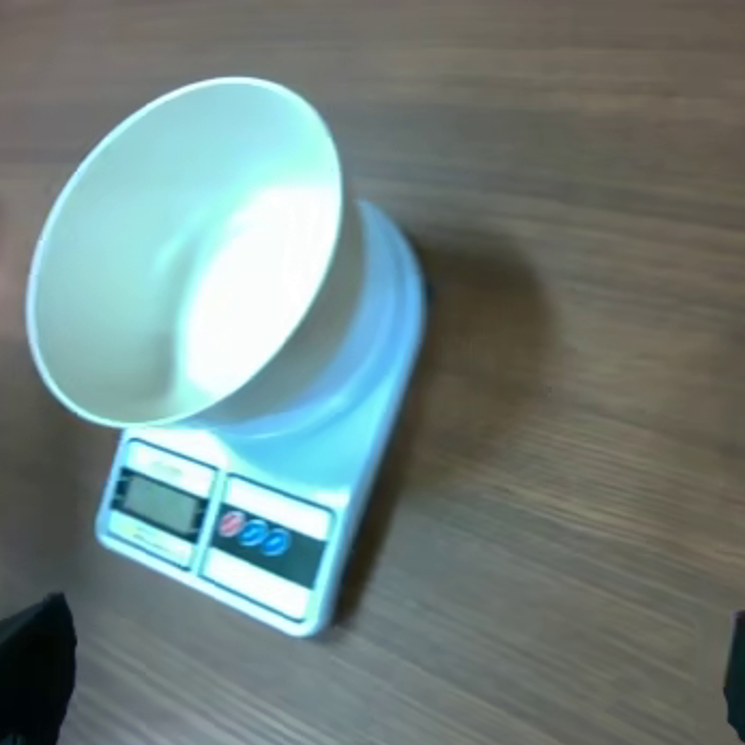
- For this image, determine the depth of the scale located at (237,497).
- About 35.1 cm
- What's the horizontal offset of the scale located at (237,497) from the tool tip in this view?
- 9.1 cm to the left
